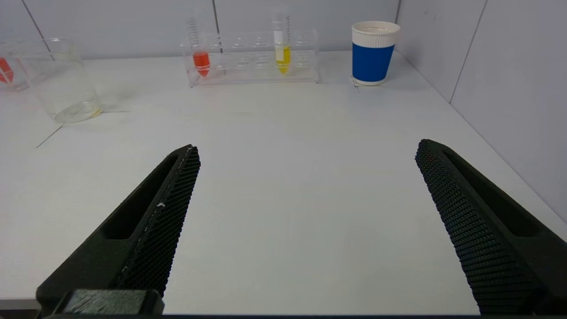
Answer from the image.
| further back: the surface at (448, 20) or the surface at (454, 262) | the surface at (448, 20) |
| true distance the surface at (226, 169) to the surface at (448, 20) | 16.1 in |
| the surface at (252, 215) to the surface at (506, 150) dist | 12.0 in |
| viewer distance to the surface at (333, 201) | 11.7 in |
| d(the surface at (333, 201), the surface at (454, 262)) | 4.6 in |
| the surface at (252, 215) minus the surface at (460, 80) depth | -5.2 in |
